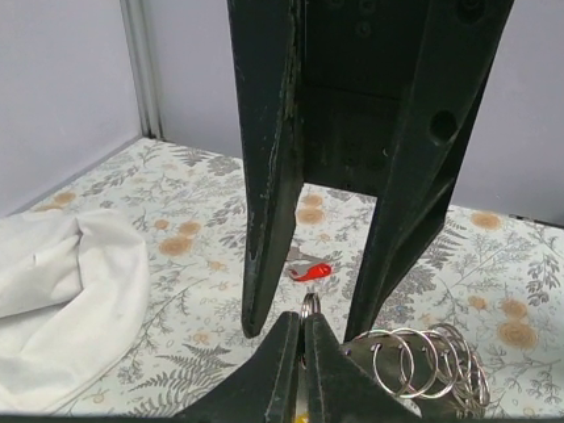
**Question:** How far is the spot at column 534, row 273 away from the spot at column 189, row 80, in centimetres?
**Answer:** roughly 62.4 centimetres

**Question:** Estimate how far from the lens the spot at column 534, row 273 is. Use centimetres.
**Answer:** roughly 58.4 centimetres

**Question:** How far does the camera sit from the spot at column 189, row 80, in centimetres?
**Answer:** roughly 89.7 centimetres

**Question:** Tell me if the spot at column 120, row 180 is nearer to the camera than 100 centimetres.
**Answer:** yes

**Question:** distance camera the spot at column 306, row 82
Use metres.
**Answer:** roughly 0.183 metres

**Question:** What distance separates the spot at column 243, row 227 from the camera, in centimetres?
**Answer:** roughly 67.4 centimetres

